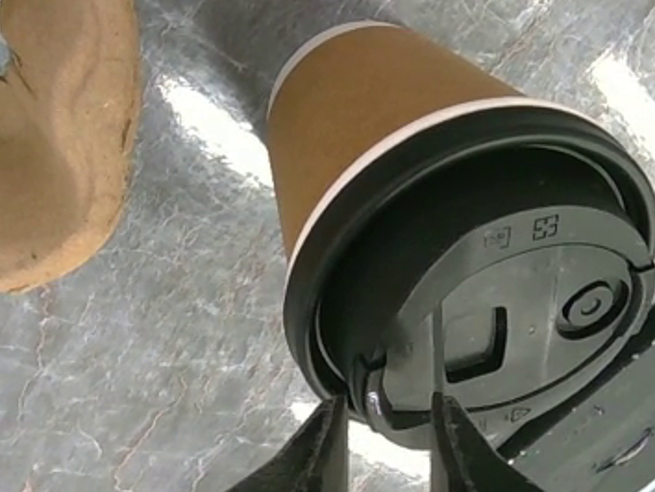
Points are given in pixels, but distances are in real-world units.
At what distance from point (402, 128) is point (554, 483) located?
323 mm

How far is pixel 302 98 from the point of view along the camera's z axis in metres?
0.196

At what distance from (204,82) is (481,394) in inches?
4.86

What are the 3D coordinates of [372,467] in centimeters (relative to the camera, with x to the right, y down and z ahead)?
(2.2, 10.9, 35.0)

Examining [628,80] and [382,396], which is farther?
[628,80]

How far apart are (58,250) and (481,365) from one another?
4.35 inches

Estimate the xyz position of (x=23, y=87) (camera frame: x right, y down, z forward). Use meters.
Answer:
(-0.077, -0.040, 0.197)

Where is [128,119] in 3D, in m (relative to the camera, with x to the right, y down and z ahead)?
(-0.046, -0.029, 0.177)

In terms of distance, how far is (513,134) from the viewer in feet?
0.454

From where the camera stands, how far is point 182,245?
25.2 cm

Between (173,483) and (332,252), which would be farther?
(173,483)

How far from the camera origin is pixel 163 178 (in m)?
0.237

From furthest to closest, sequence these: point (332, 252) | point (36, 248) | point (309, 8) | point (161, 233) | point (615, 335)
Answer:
point (161, 233) → point (309, 8) → point (36, 248) → point (615, 335) → point (332, 252)

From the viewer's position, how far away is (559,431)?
375 millimetres

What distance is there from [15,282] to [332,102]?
0.093 m

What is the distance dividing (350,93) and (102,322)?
137 millimetres

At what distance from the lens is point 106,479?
0.307m

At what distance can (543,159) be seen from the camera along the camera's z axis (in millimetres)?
143

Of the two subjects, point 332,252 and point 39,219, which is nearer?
point 332,252

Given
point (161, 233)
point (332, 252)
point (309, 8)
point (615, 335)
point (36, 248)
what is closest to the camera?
point (332, 252)

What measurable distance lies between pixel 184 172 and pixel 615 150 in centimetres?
13.8

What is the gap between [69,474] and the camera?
30.0 centimetres

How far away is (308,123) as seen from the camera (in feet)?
0.602
